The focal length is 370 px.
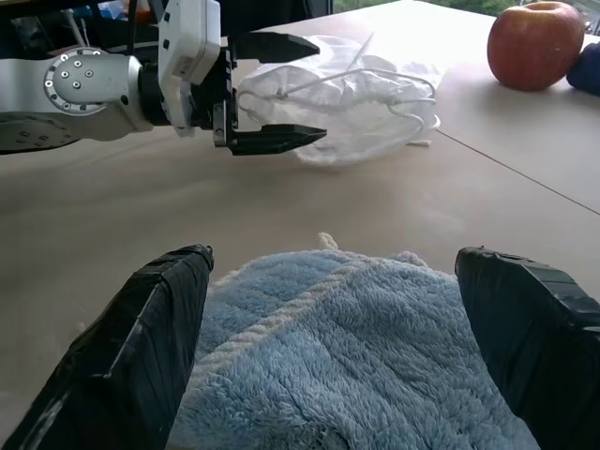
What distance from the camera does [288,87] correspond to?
287 millimetres

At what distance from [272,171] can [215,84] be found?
0.082 metres

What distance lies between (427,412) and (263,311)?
0.073 meters

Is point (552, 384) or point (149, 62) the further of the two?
point (149, 62)

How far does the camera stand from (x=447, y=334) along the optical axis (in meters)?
0.132

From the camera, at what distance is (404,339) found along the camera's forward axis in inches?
5.30

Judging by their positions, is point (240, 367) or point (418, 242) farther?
point (418, 242)

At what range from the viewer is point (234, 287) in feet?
0.588

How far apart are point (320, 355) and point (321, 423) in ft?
0.082

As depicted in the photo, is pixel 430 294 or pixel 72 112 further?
pixel 72 112

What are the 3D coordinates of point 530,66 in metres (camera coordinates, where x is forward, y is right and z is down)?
(0.380, 0.247, -0.165)

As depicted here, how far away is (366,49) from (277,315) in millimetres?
251

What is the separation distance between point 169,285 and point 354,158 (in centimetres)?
24.2

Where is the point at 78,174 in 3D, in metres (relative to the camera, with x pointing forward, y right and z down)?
(0.335, -0.195, -0.046)

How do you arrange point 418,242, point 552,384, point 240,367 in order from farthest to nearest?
point 418,242 > point 240,367 > point 552,384

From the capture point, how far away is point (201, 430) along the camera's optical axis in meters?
0.115

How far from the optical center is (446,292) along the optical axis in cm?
14.5

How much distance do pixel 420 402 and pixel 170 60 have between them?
0.219 m

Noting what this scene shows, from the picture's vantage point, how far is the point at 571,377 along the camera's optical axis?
0.195 feet

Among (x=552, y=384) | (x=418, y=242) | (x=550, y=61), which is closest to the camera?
(x=552, y=384)

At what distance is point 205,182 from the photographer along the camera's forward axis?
0.998 feet

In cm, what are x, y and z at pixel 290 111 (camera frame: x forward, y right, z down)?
(29.3, -0.2, -9.0)

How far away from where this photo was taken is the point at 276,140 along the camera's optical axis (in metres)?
0.269
